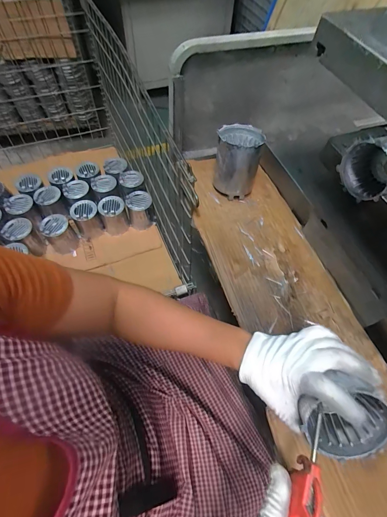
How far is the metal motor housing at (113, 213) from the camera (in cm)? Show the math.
Edge pixels: (108, 196), (118, 235)
True span ~ 14.4 cm
Apparent span = sqrt((118 - 108)**2 + (235 - 196)**2) = 40 px
Focal length ~ 280 px
Depth = focal length * true span / apparent span = 280 * 14.4 / 40 = 100.8 cm
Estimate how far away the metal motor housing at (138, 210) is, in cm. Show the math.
Edge pixels: (135, 191), (145, 229)
True span ~ 14.5 cm
Apparent span = sqrt((145 - 135)**2 + (229 - 191)**2) = 39 px
Depth = focal length * true span / apparent span = 280 * 14.5 / 39 = 104.1 cm
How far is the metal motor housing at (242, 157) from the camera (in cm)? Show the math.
Edge pixels: (238, 123), (231, 199)
True span ~ 16.0 cm
Apparent span = sqrt((238 - 231)**2 + (199 - 123)**2) = 76 px
Depth = focal length * true span / apparent span = 280 * 16.0 / 76 = 58.9 cm
